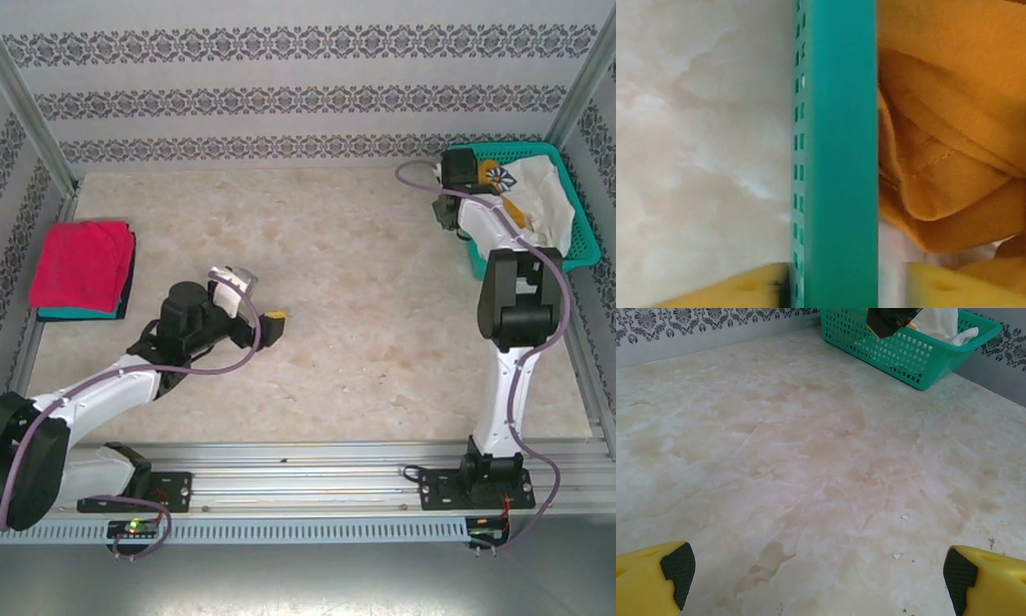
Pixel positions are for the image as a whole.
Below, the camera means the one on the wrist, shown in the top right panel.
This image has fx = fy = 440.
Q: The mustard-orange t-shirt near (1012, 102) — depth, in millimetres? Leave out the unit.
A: 160
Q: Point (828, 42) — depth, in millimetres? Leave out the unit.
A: 78
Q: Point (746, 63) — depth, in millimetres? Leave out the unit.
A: 178
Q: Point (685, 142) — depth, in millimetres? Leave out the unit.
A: 168
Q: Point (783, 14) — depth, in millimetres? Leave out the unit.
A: 185
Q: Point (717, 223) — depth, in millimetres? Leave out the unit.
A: 173
